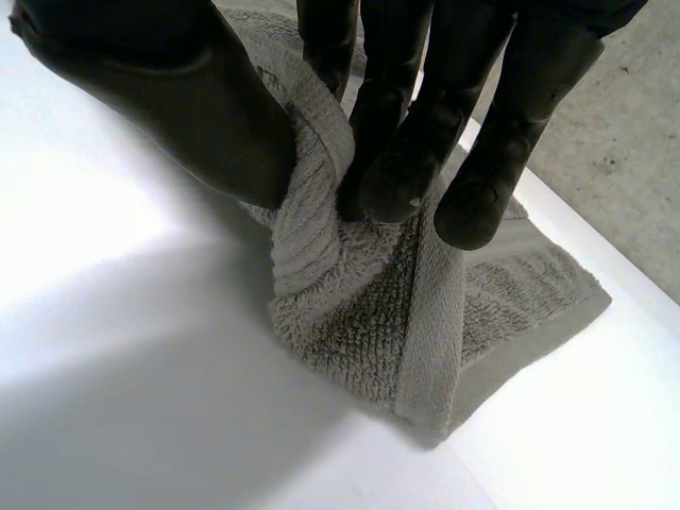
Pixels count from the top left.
The image puts the surface at (676, 210) at a depth of 51.0 centimeters.
The estimated depth of the surface at (661, 261) from the camera is 52.2 centimeters.
As far as I can tell, the surface at (606, 219) is 55.9 centimeters from the camera.
Measured point to point, the surface at (633, 259) and the surface at (672, 265) are 4.0 centimeters apart.
Relative to the camera, the surface at (622, 150) sits at a depth of 54.3 centimeters.
In camera coordinates, the surface at (633, 259) has a depth of 54.1 centimeters.
From the viewpoint of this photo, the surface at (672, 265) is 51.6 centimeters away.
Measured point to point, the surface at (661, 261) and the surface at (622, 150) are 15.1 centimeters apart.
